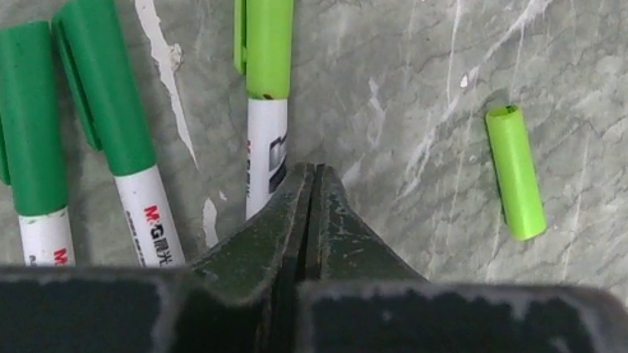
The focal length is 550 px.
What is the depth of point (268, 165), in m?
0.140
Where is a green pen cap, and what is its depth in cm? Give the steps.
Location: (515, 168)
Edge pixels: (502, 107), (528, 237)
Size in pixels = √((528 − 502)² + (237 − 107)²) = 133 px
Physical size ≈ 4.3 cm
Distance from the camera = focal length × physical size ÷ size in pixels = 550 × 4.3 ÷ 133 = 17.8 cm
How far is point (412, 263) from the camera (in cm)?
17.2
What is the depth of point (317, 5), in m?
0.149
